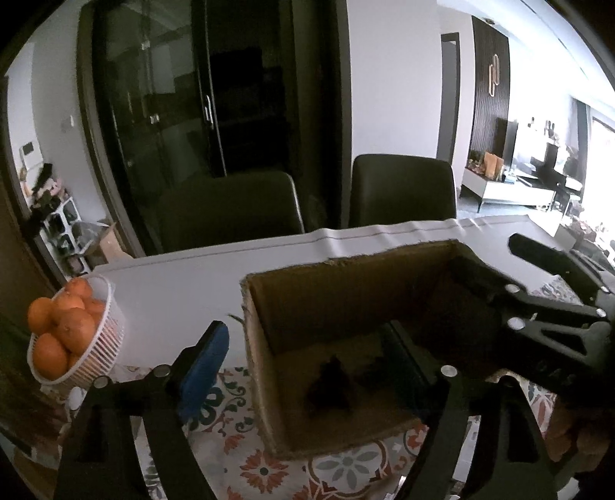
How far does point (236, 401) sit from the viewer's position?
0.25 meters

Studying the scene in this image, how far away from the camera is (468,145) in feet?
6.49

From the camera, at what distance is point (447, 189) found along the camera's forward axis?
2.192ft

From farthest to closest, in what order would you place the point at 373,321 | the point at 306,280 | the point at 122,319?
the point at 122,319 > the point at 373,321 > the point at 306,280

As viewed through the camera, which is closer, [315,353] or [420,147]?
[315,353]

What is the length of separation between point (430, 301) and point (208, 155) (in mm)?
1351

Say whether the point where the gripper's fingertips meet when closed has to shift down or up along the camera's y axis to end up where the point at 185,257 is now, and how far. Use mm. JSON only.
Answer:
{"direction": "up", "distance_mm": 43}

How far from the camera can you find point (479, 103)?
1606 millimetres

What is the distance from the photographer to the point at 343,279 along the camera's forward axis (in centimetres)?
21.9

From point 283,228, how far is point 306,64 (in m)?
1.18

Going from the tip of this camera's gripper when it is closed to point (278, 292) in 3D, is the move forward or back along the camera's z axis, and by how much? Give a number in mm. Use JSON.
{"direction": "forward", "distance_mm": 83}

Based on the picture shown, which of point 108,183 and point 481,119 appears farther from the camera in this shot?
point 481,119

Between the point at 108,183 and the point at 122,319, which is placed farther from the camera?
the point at 108,183

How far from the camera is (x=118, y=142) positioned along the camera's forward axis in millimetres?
984

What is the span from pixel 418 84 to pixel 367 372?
1.47m

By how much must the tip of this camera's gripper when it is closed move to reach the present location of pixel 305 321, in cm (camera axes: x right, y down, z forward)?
(0.1, 3.0, 12.0)

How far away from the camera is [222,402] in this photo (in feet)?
0.82

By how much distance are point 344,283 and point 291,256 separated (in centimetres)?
25.1

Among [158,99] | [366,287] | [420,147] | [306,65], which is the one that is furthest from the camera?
[420,147]

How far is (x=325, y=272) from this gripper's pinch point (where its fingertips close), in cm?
8.4

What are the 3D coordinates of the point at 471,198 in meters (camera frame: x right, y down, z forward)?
(1.967, -0.744, 2.226)

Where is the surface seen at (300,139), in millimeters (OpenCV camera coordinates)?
(-28, -762, 1335)

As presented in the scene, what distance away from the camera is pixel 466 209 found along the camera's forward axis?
2149 mm

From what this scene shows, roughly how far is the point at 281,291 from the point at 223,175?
128.8cm

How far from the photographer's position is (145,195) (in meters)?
1.27

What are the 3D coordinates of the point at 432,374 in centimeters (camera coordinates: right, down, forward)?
(4.6, 4.1, 7.0)

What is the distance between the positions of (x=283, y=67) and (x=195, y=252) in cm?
122.1
